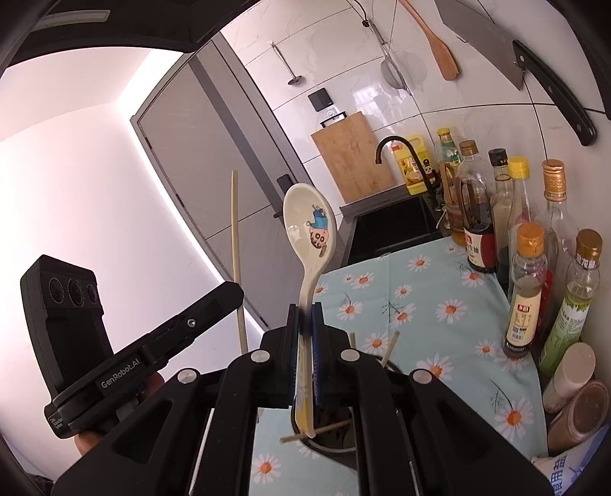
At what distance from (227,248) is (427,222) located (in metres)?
1.195

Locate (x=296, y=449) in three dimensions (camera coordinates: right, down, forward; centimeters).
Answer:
(-1.0, 30.7, 27.2)

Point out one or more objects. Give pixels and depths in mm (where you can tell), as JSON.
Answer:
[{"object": "white ceramic spoon", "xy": [311, 233], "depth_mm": 131}, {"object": "chopstick", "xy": [237, 252]}, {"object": "daisy-print cloth", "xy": [428, 301], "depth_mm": 413}]

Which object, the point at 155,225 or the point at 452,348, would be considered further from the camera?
the point at 155,225

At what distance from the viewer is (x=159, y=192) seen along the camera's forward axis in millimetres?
1358

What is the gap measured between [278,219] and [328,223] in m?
1.178

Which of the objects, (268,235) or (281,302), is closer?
(268,235)

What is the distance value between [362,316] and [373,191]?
69.3cm

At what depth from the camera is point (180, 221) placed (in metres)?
1.461

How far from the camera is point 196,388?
0.061 metres

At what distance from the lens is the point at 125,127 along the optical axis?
1142mm

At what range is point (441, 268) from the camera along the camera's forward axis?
0.468m

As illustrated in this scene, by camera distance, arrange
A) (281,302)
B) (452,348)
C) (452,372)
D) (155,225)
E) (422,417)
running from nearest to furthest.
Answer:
(422,417) → (452,372) → (452,348) → (155,225) → (281,302)

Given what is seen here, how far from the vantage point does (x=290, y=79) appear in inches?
33.18

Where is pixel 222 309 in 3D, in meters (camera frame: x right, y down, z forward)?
(-0.051, 0.035, 0.138)

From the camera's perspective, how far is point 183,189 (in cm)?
133.6

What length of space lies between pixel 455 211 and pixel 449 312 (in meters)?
0.235

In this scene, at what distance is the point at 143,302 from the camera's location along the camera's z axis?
1.105 meters
